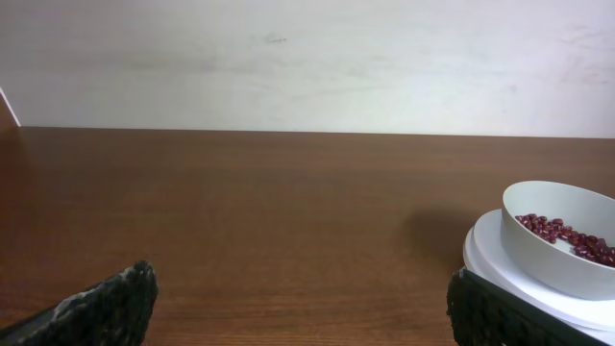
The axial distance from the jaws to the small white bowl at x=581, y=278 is 10.1 centimetres.
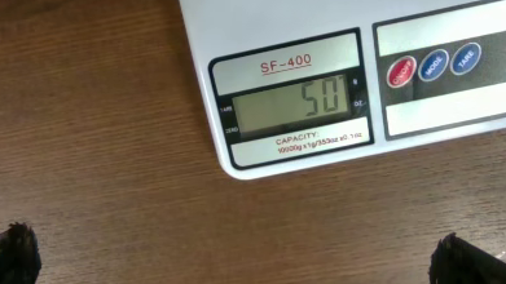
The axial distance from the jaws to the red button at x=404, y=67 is 10.7 centimetres.
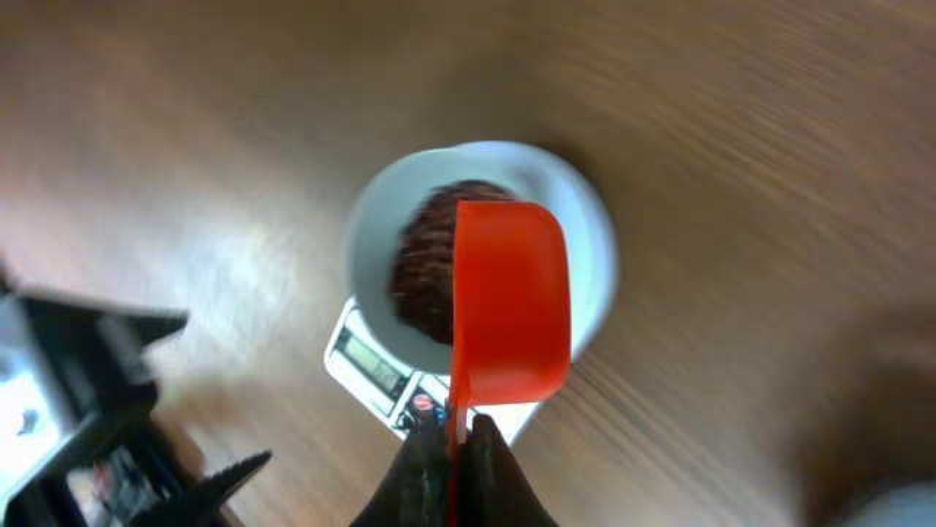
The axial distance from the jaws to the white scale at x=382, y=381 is 20.9 centimetres.
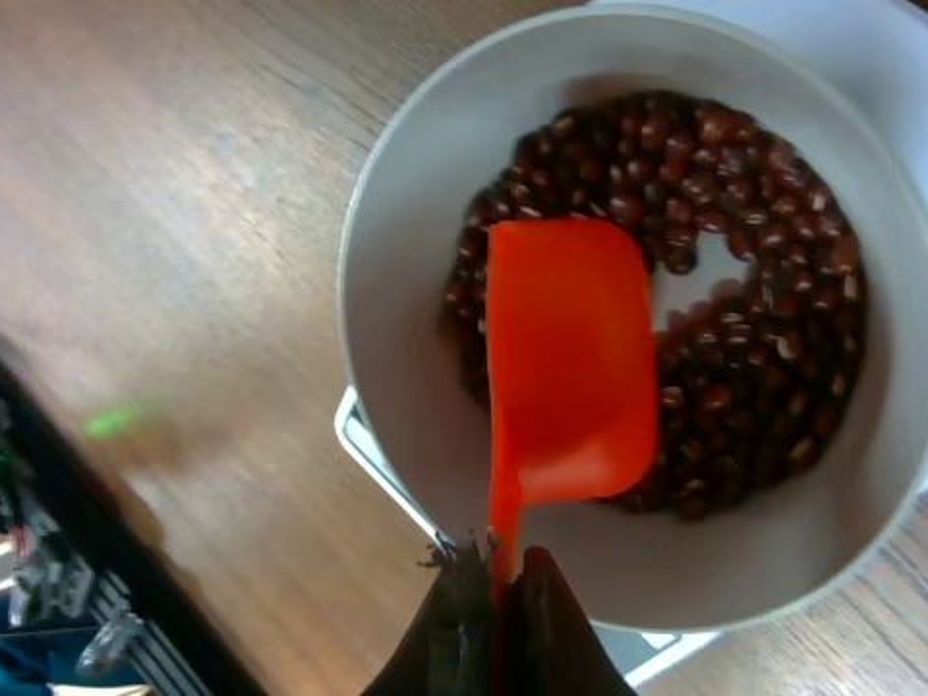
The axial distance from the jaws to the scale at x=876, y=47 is 6.7 centimetres.
